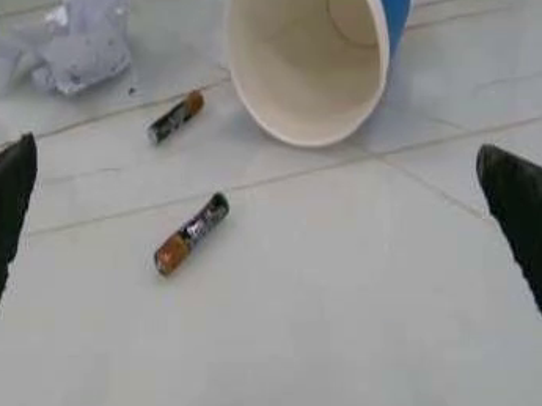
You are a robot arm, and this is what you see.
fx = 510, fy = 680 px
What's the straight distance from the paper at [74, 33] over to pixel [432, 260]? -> 26.2 cm.
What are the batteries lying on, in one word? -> Tiles
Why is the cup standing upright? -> The cup isn't upright; it's lying on its side.
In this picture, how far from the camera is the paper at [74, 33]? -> 34.5 cm.
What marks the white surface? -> Thin tan tile lines
